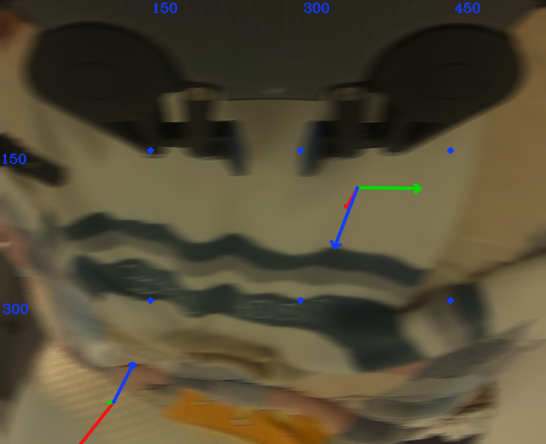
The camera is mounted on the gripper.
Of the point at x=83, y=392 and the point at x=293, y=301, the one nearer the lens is the point at x=293, y=301.
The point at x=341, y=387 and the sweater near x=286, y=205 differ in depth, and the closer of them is the sweater near x=286, y=205.
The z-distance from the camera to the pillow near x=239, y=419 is 751 millimetres.
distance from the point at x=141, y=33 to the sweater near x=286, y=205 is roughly 176 millimetres
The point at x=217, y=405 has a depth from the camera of 752 millimetres.
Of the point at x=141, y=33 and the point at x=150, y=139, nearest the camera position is the point at x=141, y=33.
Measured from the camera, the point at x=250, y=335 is 401 millimetres away.
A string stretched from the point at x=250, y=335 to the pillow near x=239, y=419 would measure 638 millimetres.
